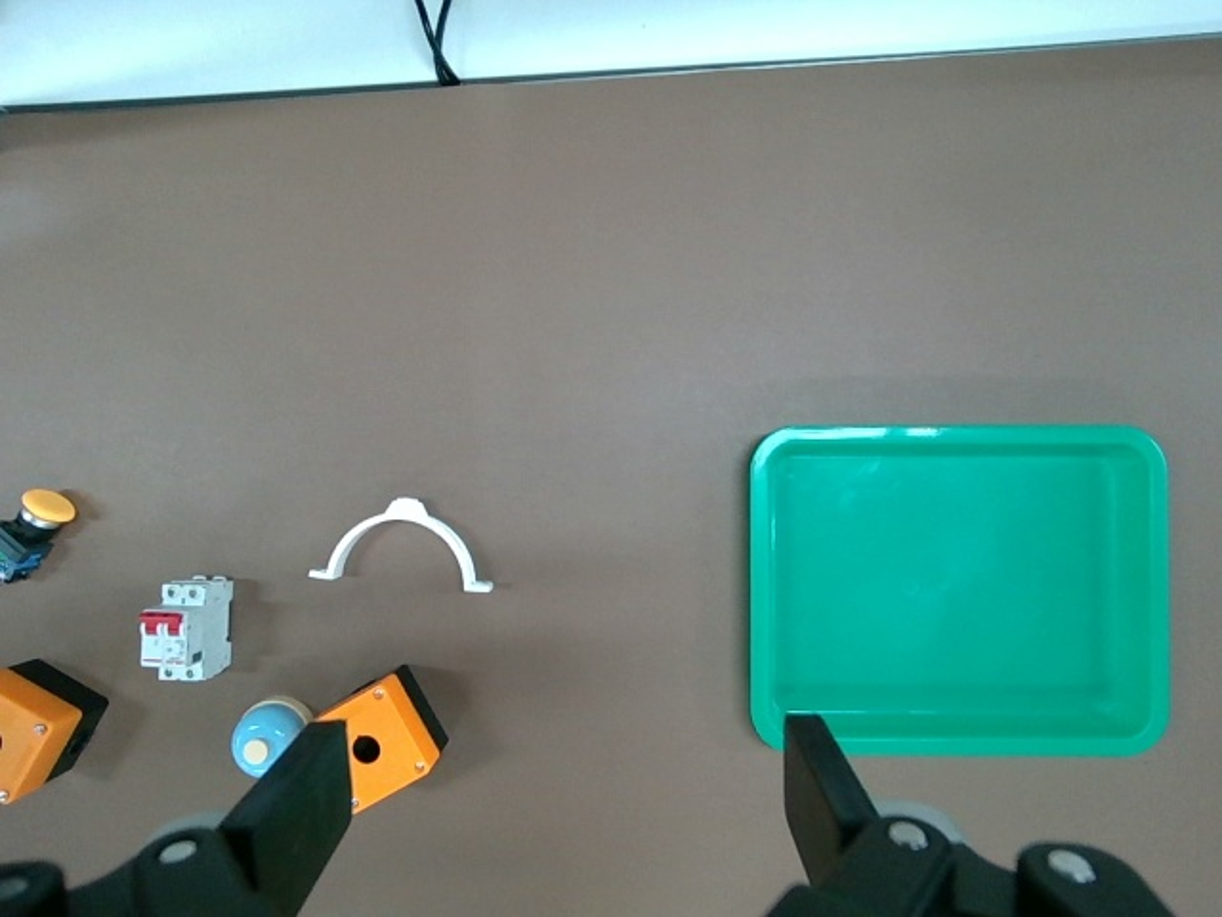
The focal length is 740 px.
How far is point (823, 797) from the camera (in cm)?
11.8
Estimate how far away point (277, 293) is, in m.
0.632
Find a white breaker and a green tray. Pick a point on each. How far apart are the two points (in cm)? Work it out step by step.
White breaker: at (184, 635), depth ≈ 56.5 cm
Green tray: at (961, 581), depth ≈ 61.6 cm
Offset across the image ≈ 62.3 cm
Depth offset = 61.6 − 56.5 = 5.1 cm
Total distance = √(offset across the image² + depth offset²) = √(62.3² + 5.1²) = 62.5 cm
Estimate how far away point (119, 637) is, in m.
0.634
